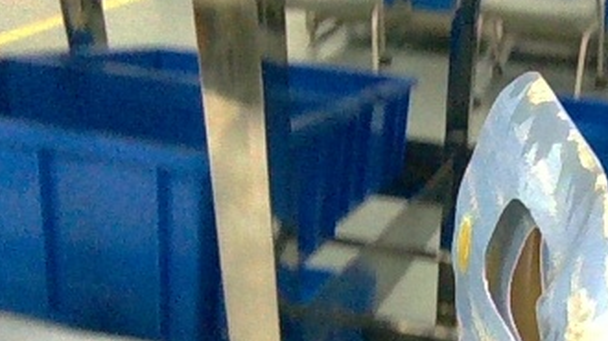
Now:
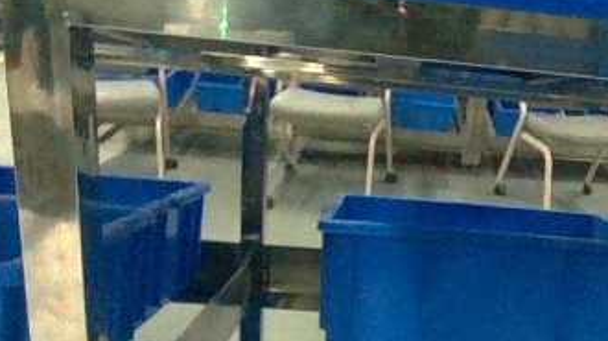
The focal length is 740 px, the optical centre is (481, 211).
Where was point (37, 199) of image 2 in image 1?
[222, 80]
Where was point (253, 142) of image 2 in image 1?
[461, 37]
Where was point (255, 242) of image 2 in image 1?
[459, 142]
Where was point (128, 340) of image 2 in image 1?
[329, 233]
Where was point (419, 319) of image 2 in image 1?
out of view
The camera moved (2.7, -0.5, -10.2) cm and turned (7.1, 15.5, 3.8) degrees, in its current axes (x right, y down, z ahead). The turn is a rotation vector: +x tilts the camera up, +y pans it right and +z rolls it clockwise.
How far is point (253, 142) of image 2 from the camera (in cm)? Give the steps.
Match in image 1: (461, 37)
Lens distortion: small
With the camera's turn undone = (461, 37) rotated by (-7.1, -15.5, -3.8) degrees = (248, 135)
Disparity in y = 135 - 142 = -7 px, too small to triangulate
Depth by eye ≈ 118.0 cm
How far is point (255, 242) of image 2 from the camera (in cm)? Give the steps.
Match in image 1: (459, 142)
Lens distortion: small
With the camera's turn undone = (459, 142) rotated by (-7.1, -15.5, -3.8) degrees = (251, 242)
Disparity in x = 251 - 255 = -4 px, too small to triangulate
Depth by eye ≈ 123.2 cm
